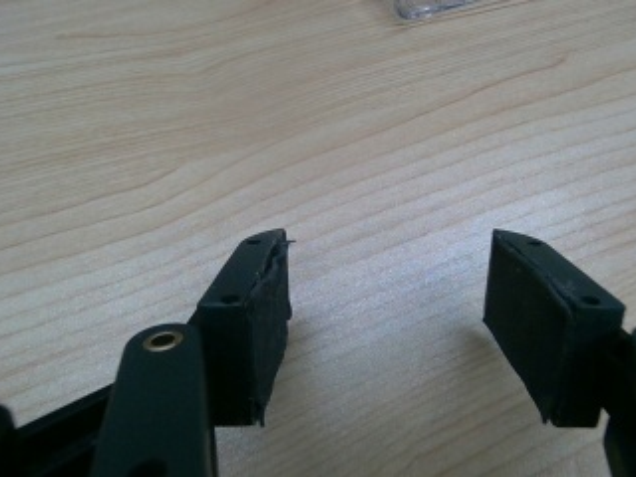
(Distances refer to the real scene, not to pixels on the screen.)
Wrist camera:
Euclidean the point at [255, 78]–the point at [384, 456] = 14.0 centimeters.
the point at [255, 78] camera distance = 17.1 centimeters.
the point at [384, 456] depth value = 9.5 centimeters.
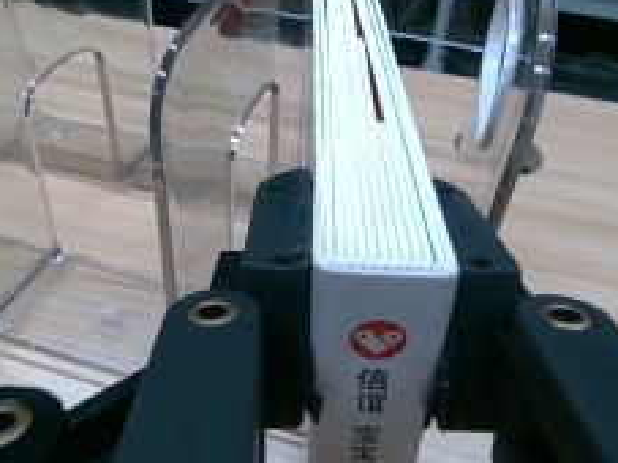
Euclidean the point at [377, 407]–the point at [488, 243] = 2.7 centimeters.
the point at [268, 246] camera distance = 8.2 centimeters.
the point at [102, 325] depth value = 23.1 centimeters.
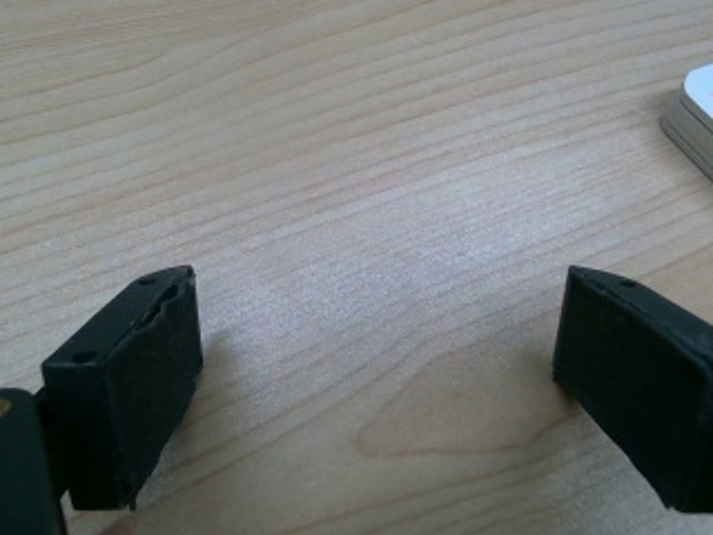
Euclidean the point at [183, 286]–the point at [573, 422] = 8.1 centimeters.
the point at [321, 203] camera distance = 12.3 centimeters.
the point at [183, 286] depth value = 8.1 centimeters.
